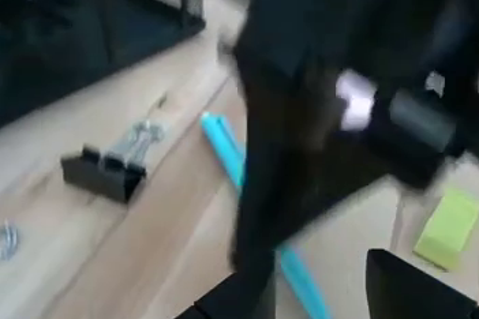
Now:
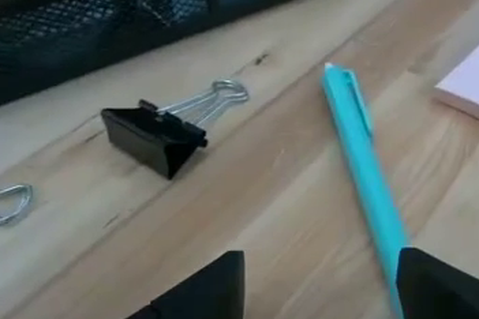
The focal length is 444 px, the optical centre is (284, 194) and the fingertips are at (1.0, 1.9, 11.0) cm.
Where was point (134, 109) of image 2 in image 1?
[81, 152]
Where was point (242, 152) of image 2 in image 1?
[171, 179]
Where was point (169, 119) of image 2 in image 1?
[113, 159]
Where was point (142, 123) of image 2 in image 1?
[99, 165]
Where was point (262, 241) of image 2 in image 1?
[204, 245]
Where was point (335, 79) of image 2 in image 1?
[212, 127]
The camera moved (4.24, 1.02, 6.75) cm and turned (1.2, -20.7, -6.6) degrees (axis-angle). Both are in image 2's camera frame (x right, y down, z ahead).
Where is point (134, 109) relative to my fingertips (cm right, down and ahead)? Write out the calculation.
Match in image 1: (81, 152)
Lens distortion: small
With the camera's turn undone = (81, 152) rotated by (-1.2, 20.7, 6.6) degrees = (259, 152)
Disparity in x = 259 - 134 = 125 px
Pixels from centre = 259 - 284 = -25 px
Depth = (focal length * move right - pixels from centre * move ahead) / disparity = (444 * 4.24 - (-25) * 6.75) / 125 = (1882.56 - (-168.75)) / 125 = 2051.31 / 125 = 16.4 cm
Right of the camera = (x - centre x) * depth / focal length = (134 - 284) * 16.4 / 444 = -5.5 cm
Down from the camera = (y - centre y) * depth / focal length = (109 - 194) * 16.4 / 444 = -3.1 cm
Offset = (right, down, depth) - fingertips = (-5.5, -3.1, 16.4) - (1.0, 1.9, 11.0) = (-6.5, -5.0, 5.4) cm
Between the fingers? no
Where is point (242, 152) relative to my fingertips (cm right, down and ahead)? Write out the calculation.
Match in image 1: (171, 179)
Lens distortion: small
With the camera's turn undone = (171, 179) rotated by (-1.2, 20.7, 6.6) degrees = (336, 185)
Disparity in x = 336 - 242 = 94 px
Pixels from centre = 336 - 284 = 52 px
Depth = (focal length * move right - pixels from centre * move ahead) / disparity = (444 * 4.24 - 52 * 6.75) / 94 = (1882.56 - 351) / 94 = 1531.56 / 94 = 16.3 cm
Right of the camera = (x - centre x) * depth / focal length = (242 - 284) * 16.3 / 444 = -1.5 cm
Down from the camera = (y - centre y) * depth / focal length = (152 - 194) * 16.3 / 444 = -1.5 cm
Offset = (right, down, depth) - fingertips = (-1.5, -1.5, 16.3) - (1.0, 1.9, 11.0) = (-2.5, -3.4, 5.3) cm
Between the fingers? no
